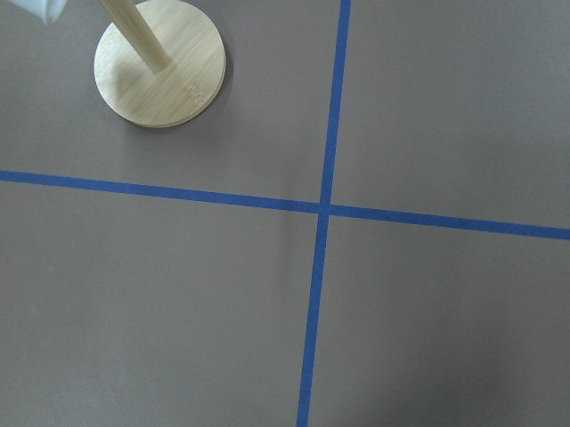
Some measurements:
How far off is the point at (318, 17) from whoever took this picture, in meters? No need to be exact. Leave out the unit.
0.40
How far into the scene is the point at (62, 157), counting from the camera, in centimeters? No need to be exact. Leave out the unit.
40
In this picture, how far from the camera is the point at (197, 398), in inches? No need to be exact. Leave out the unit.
15
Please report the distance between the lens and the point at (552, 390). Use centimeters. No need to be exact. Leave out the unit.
36
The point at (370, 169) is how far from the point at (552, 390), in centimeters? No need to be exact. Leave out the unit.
25
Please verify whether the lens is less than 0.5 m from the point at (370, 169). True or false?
true
